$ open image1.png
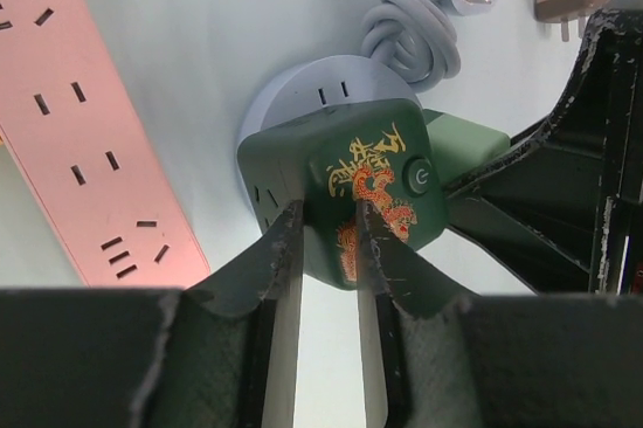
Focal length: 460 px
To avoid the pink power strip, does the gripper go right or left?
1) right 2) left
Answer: 1)
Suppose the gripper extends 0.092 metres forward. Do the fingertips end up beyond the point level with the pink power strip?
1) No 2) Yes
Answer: 2)
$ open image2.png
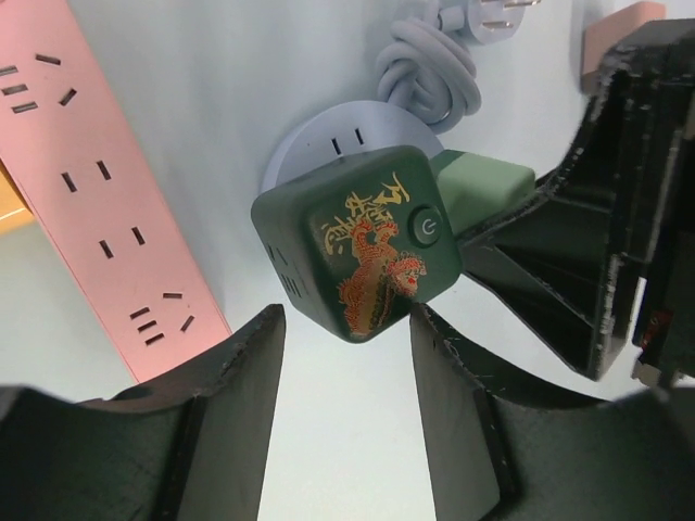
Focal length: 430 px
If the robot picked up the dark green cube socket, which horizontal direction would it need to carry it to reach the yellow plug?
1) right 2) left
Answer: 2)
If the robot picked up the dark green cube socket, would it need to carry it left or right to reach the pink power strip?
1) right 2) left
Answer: 2)
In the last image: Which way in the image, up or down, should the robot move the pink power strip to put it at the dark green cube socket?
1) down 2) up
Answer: 1)
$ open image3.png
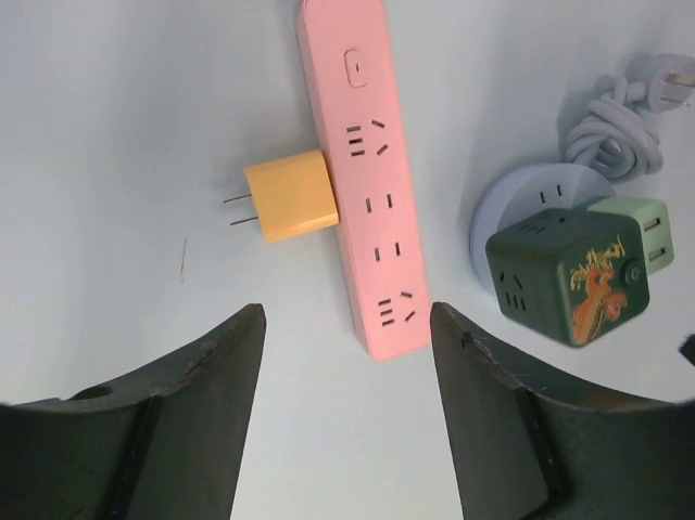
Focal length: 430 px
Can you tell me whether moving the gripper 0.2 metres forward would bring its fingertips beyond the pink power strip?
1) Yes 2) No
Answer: 1)
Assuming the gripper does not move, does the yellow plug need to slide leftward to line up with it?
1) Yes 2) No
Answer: 2)
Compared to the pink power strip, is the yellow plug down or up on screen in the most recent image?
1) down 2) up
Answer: 1)
